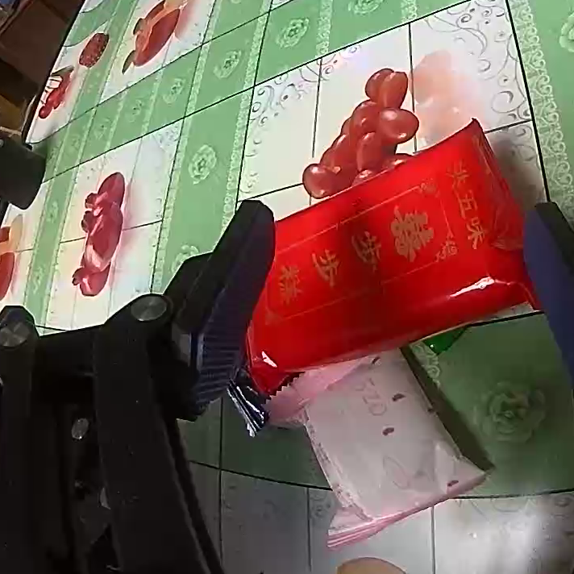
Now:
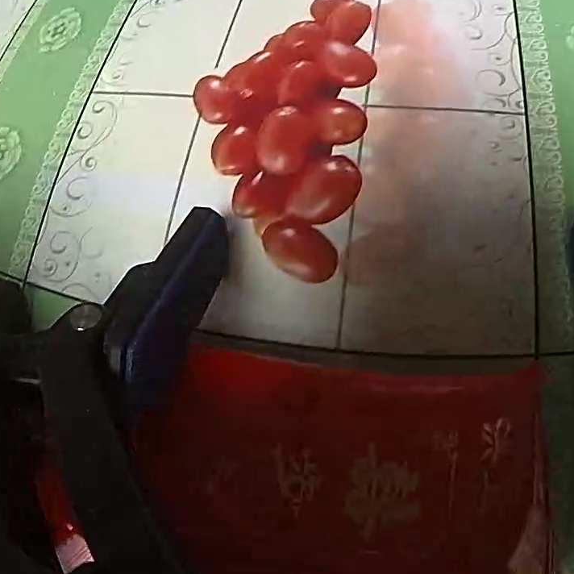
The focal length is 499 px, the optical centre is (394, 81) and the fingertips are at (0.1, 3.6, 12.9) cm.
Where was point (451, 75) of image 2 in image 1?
[472, 107]
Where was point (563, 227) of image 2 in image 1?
[573, 203]
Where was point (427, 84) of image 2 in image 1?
[456, 120]
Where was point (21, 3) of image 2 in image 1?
[167, 152]
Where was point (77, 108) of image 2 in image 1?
[231, 216]
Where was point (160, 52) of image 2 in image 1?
[274, 159]
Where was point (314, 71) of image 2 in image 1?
[376, 138]
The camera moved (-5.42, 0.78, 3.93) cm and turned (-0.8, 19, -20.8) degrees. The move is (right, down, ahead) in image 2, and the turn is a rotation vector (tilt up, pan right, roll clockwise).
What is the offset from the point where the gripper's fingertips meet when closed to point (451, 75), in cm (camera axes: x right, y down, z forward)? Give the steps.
In image 1: (472, 107)
Lens distortion: small
Corrected for the turn = (472, 107) rotated by (0.8, -19, 20.8) degrees = (295, 96)
Disparity in x = 295 − 451 = -156 px
Pixels from centre = 295 − 394 = -99 px
Depth = (focal length × move right − pixels from centre × move ahead) / disparity = (499 × (-5.42) − (-99) × 3.93) / (-156) = (-2704.58 − (-389.07)) / (-156) = -2315.51 / (-156) = 14.8 cm
Right of the camera = (x − centre x) × depth / focal length = (451 − 394) × 14.8 / 499 = 1.7 cm
Down from the camera = (y − centre y) × depth / focal length = (75 − 81) × 14.8 / 499 = -0.2 cm
Offset = (right, down, depth) − fingertips = (1.7, -0.2, 14.8) − (0.1, 3.6, 12.9) = (1.6, -3.8, 1.9) cm
Is that point where the fingertips would close? no
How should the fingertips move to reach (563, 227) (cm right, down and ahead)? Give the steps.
In image 1: (573, 203)
Lens distortion: noticeable, but triangulation still works here
Corrected for the turn = (573, 203) rotated by (0.8, -19, 20.8) degrees = (353, 214)
Disparity in x = 353 − 563 = -210 px
Pixels from centre = 353 − 394 = -41 px
Depth = (focal length × move right − pixels from centre × move ahead) / disparity = (499 × (-5.42) − (-41) × 3.93) / (-210) = (-2704.58 − (-161.13)) / (-210) = -2543.45 / (-210) = 12.1 cm
Right of the camera ≈ 4.4 cm
Down from the camera ≈ 3.8 cm
Offset = (right, down, depth) − fingertips = (4.4, 3.8, 12.1) − (0.1, 3.6, 12.9) = (4.3, 0.2, -0.8) cm
Is that point where the fingertips would close? maybe
